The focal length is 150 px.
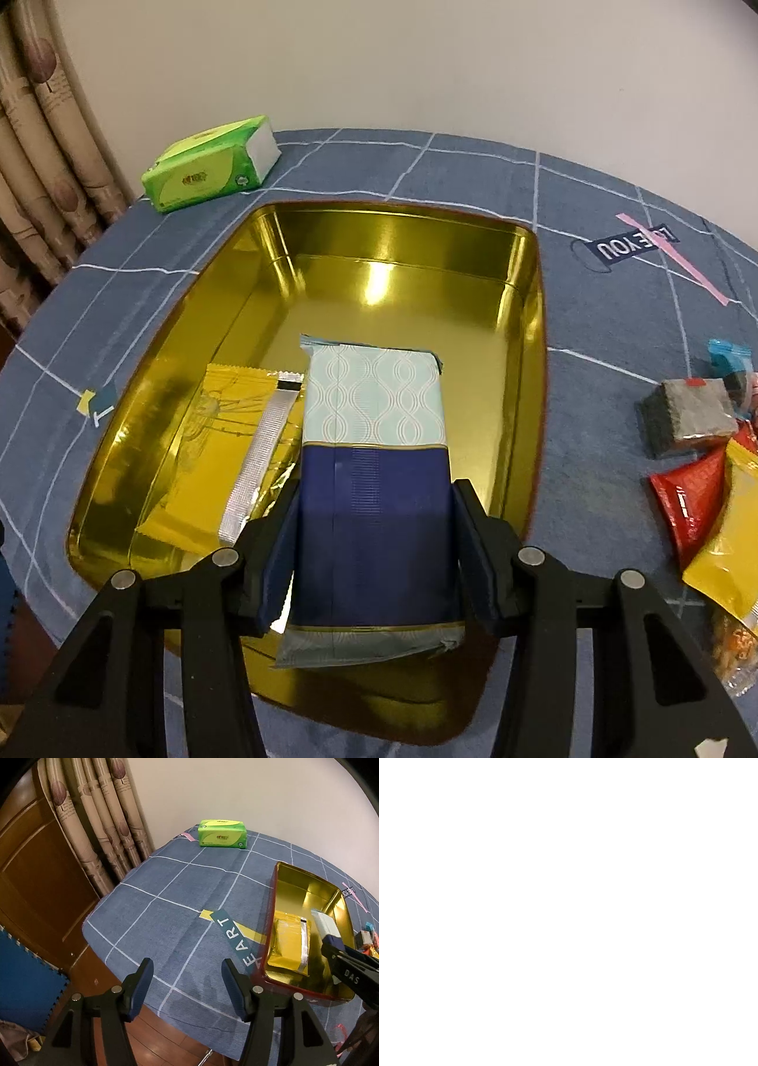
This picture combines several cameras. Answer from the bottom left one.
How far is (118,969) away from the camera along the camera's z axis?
0.204 metres

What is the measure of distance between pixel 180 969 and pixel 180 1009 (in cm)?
5.4

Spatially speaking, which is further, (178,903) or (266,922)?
(178,903)

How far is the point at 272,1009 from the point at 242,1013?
0.017 m

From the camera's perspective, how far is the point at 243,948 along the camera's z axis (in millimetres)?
198

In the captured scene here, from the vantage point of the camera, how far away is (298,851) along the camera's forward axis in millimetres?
338

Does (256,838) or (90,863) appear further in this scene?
(90,863)

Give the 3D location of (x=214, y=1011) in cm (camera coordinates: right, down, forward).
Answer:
(3.5, 11.2, 15.4)

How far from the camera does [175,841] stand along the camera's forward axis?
432 millimetres

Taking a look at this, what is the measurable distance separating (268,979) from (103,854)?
32.07 inches

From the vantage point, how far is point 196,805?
0.472 meters

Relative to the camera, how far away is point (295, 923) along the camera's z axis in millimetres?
186

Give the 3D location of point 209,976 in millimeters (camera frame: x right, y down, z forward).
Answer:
(30, 73, 182)

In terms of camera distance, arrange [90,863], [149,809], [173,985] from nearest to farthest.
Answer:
[173,985], [90,863], [149,809]

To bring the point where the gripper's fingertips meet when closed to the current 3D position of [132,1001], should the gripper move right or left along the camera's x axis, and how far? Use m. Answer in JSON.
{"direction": "left", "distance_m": 0.029}

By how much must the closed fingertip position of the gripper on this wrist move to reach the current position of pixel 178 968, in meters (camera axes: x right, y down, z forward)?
(-0.011, 0.030, 0.063)

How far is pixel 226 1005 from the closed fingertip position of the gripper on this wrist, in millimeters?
91

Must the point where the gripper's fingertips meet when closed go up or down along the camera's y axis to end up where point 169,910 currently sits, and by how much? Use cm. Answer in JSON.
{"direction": "up", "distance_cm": 5.4}

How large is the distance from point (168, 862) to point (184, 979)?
29.1 cm

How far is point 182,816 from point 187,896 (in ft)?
1.699

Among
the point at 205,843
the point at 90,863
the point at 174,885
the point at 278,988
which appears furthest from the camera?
the point at 90,863

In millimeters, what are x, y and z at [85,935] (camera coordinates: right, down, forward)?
(-215, 31, 254)

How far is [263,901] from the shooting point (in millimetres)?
241

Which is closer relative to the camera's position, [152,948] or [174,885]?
[152,948]

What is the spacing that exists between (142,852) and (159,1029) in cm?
96.4

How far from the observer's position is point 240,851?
34.7 cm

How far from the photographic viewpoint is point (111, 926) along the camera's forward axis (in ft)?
0.841
